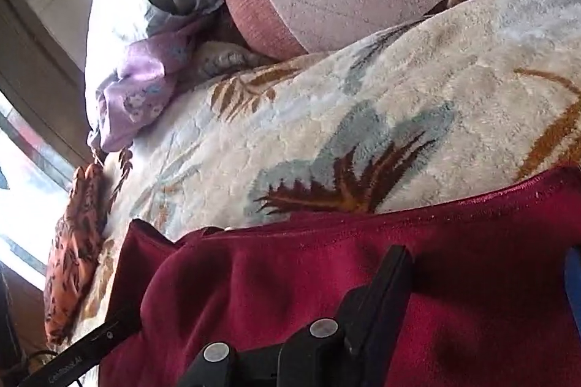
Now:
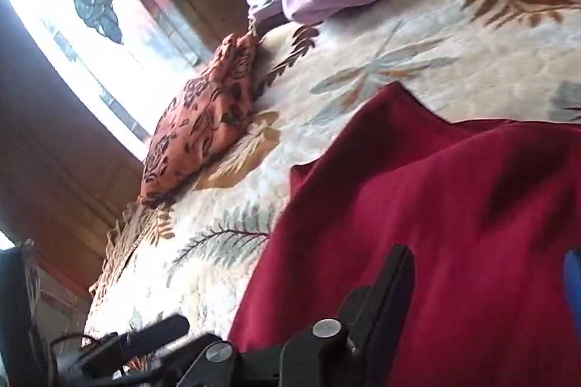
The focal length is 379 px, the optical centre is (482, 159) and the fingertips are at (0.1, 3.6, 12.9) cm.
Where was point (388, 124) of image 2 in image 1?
[141, 254]
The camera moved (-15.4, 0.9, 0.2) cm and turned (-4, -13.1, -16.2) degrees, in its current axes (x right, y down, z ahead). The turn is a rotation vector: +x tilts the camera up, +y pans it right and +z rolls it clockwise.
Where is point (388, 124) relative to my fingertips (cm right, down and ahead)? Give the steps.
In image 1: (141, 254)
Lens distortion: too large to triangulate
Depth: about 23.6 cm
Right of the camera = (x - centre x) * depth / focal length = (388 - 482) * 23.6 / 379 = -5.9 cm
Down from the camera = (y - centre y) * depth / focal length = (124 - 159) * 23.6 / 379 = -2.2 cm
Offset = (right, down, depth) - fingertips = (-5.9, -2.2, 23.6) - (0.1, 3.6, 12.9) = (-6.0, -5.8, 10.7) cm
If I closed now, would that point be between the fingertips? no
